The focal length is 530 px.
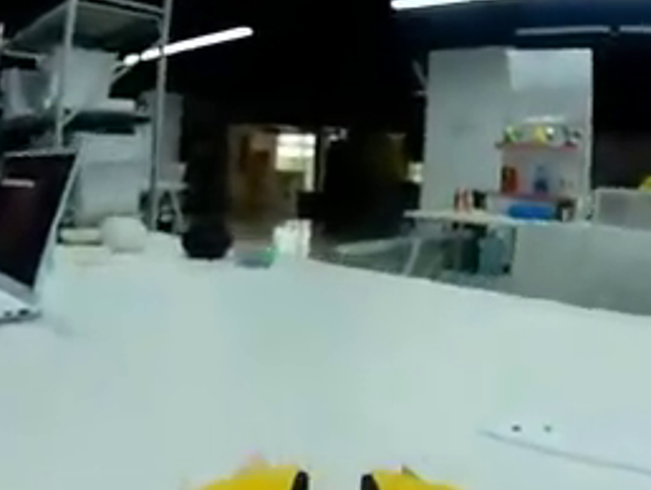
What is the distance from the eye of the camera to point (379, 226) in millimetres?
5860

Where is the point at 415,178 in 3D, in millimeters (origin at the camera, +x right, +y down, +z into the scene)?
(988, -735, 5802)

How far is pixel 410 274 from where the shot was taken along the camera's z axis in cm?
388.3

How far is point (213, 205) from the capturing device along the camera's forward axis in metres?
5.877

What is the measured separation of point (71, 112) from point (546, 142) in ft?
10.676

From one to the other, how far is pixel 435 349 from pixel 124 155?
2293 mm

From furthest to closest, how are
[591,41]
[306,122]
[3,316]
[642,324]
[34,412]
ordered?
1. [306,122]
2. [591,41]
3. [642,324]
4. [3,316]
5. [34,412]

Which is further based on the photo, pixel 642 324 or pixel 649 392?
pixel 642 324

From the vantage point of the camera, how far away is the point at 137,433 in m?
0.430

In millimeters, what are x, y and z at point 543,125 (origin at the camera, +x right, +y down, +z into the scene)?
(1674, -909, 3782)

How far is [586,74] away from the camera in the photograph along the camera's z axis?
12.037ft

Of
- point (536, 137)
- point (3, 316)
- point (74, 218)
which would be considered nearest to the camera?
point (3, 316)

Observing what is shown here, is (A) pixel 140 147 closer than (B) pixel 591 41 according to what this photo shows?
Yes

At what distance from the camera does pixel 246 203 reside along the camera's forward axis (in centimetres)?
586.9

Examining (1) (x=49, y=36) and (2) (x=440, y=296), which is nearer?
(2) (x=440, y=296)

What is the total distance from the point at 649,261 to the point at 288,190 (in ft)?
16.592

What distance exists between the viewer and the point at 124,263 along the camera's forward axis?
3.912ft

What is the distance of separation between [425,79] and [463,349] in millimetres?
5408

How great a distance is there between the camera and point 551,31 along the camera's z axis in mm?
4810

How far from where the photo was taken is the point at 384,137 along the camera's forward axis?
5.794 meters

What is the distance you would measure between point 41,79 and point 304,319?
2.771m

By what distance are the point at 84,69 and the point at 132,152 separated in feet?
1.906

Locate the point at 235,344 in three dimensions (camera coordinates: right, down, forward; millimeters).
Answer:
(-119, 133, 695)
